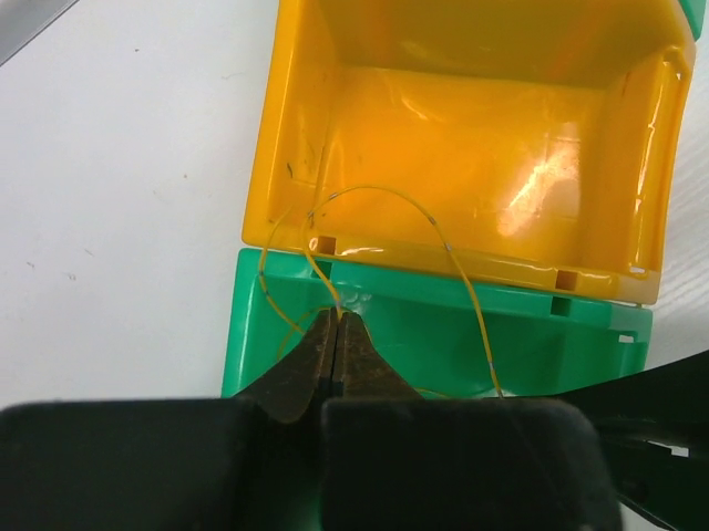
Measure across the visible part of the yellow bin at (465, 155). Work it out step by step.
Actual size ~ 17.5 cm
Edge pixels: (267, 94), (674, 155)
Size in pixels = sqrt((674 - 267)**2 + (155 - 94)**2) = 412 px
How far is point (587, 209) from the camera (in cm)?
22.2
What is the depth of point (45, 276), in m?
0.267
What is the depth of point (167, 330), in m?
0.257
